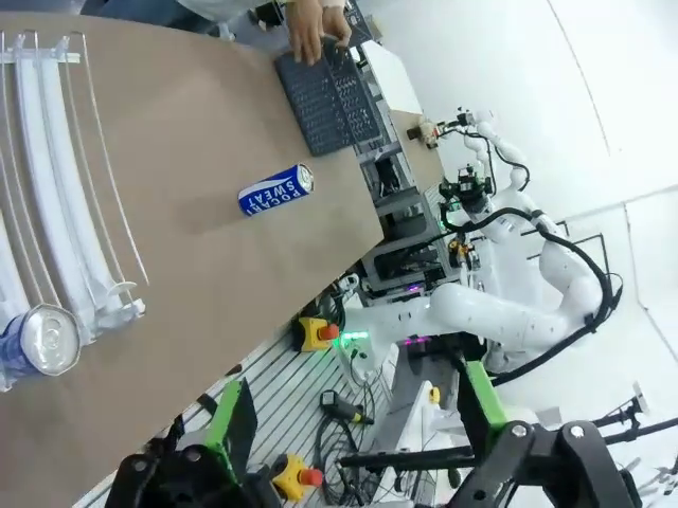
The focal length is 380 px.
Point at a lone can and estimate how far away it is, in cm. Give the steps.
Location: (275, 191)
Edge pixels: (240, 208), (312, 174)
Apparent size = √((312 - 240)² + (208 - 174)²) = 80 px
True size ≈ 14.1 cm
Distance = focal length × true size / apparent size = 380 × 14.1 / 80 = 67.0 cm
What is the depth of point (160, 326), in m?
0.46
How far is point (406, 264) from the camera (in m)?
3.04
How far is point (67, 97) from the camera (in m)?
0.37
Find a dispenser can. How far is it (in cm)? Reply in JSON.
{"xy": [43, 342], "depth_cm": 21.0}
